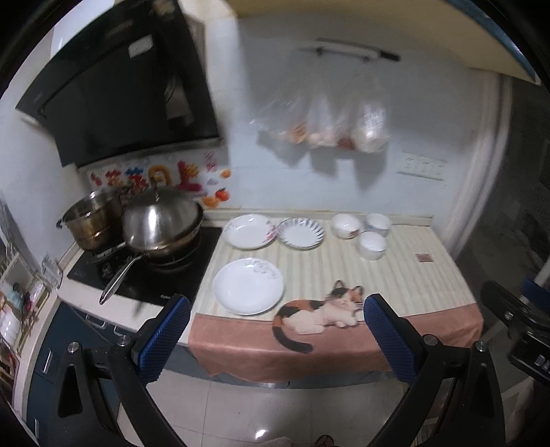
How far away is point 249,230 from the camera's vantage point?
2.884ft

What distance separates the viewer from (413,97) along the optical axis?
1.790 ft

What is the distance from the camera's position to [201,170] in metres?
0.810

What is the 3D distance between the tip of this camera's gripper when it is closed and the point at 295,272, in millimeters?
577

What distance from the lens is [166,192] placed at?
0.625 meters

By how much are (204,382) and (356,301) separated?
104.7 centimetres

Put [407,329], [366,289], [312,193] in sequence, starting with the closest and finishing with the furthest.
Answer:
[407,329] → [366,289] → [312,193]

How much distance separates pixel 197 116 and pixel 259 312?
24.80 inches

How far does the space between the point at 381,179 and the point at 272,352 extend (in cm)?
77.3

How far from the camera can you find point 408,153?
2.298 feet

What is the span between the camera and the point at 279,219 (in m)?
0.932

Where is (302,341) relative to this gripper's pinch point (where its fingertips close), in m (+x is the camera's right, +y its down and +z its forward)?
(0.074, 0.241, 0.367)

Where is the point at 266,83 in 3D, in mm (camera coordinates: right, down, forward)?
(-26, -519, 586)

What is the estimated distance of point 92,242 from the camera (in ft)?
2.001

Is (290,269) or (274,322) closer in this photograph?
(274,322)

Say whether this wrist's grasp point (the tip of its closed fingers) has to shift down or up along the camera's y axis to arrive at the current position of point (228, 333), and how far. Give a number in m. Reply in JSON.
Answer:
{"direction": "down", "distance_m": 0.228}

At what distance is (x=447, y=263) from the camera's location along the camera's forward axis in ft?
2.269

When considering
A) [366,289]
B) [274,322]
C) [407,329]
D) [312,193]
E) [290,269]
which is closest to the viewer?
[407,329]

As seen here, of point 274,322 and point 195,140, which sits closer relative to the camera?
point 274,322

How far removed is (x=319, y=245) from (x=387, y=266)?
0.278m

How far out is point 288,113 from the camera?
0.585 metres

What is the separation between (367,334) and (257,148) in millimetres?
726

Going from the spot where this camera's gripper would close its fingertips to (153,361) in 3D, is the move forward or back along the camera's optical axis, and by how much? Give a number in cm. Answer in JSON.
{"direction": "back", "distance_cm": 5.9}

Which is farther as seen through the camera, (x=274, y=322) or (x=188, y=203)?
(x=188, y=203)

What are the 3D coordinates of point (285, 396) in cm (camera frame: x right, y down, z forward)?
(6.7, 93.0, 96.1)

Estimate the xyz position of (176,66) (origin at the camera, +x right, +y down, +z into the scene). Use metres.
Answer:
(-0.271, -0.468, 0.399)

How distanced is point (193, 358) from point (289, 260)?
1.756ft
